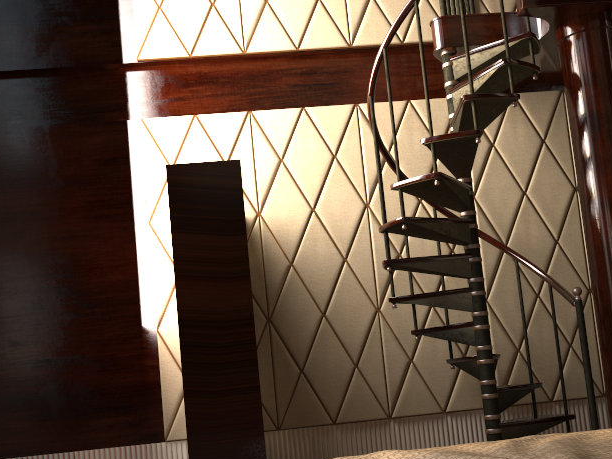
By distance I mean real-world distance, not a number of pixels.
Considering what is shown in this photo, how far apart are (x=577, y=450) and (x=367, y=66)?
348 centimetres

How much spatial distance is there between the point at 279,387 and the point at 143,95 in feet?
5.95

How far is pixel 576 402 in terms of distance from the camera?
4.83 m

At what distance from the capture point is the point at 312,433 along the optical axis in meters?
4.72

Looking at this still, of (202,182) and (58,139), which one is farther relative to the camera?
(58,139)

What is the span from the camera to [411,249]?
4.91 metres

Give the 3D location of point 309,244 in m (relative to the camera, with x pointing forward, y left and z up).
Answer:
(4.88, -0.02, -0.08)

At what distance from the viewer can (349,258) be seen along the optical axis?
4889 mm

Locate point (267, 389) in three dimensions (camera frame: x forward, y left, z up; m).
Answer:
(4.73, 0.21, -0.86)

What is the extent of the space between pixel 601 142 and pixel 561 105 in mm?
1058

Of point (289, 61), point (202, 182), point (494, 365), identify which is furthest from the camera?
point (289, 61)

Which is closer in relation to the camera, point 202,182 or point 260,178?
point 202,182

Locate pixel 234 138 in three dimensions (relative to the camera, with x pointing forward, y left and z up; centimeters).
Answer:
(496, 40, 50)

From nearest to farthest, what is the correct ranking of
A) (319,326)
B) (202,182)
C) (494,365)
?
(202,182), (494,365), (319,326)

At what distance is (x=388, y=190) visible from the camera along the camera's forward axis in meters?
4.97

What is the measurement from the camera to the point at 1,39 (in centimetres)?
502

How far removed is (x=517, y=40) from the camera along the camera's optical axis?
4.30 metres

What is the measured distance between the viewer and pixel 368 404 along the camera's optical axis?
187 inches

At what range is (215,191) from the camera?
366 centimetres

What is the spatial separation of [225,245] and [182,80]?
178cm

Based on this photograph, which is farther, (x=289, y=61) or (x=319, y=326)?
(x=289, y=61)

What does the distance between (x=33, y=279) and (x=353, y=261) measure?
5.67 ft

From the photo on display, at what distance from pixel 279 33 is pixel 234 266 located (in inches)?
76.5
